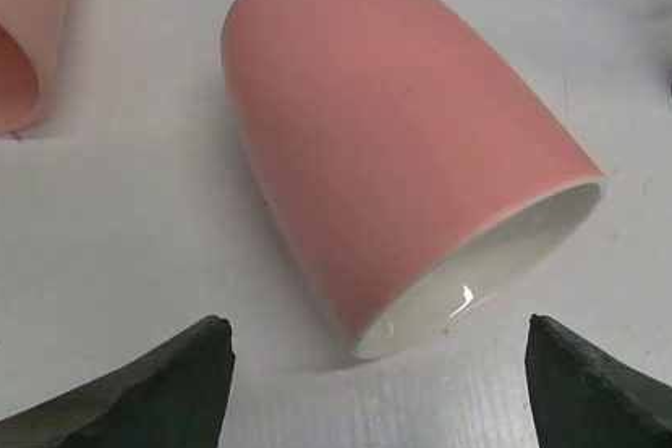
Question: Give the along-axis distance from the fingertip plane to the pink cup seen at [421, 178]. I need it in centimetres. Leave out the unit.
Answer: 2.1

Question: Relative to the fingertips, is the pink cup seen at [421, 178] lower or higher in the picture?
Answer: higher

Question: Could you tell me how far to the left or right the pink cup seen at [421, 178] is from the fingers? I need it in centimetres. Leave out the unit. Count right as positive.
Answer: 0.9

